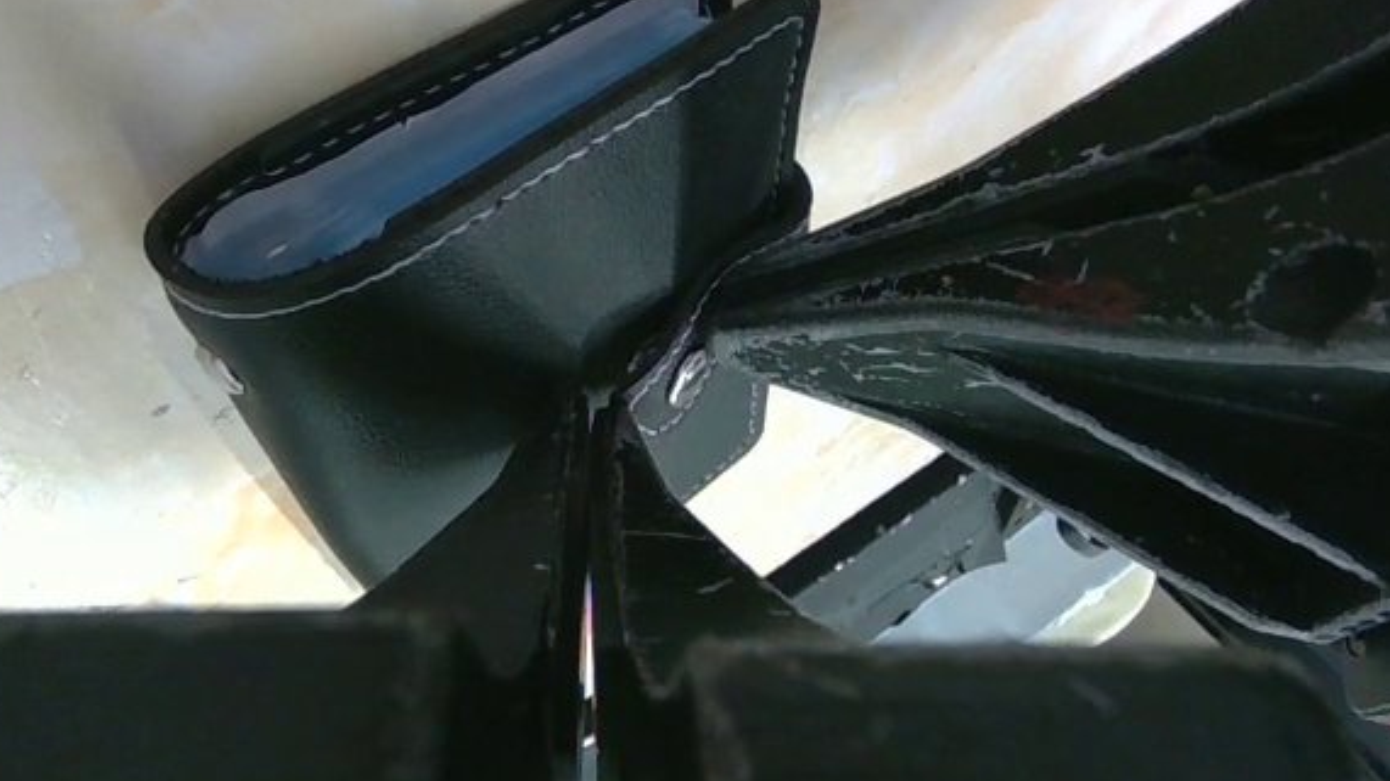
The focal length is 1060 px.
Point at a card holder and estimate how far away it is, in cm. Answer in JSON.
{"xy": [449, 246], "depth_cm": 11.6}
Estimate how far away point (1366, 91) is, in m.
0.086
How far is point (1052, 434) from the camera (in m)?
0.133
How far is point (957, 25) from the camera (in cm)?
16.6
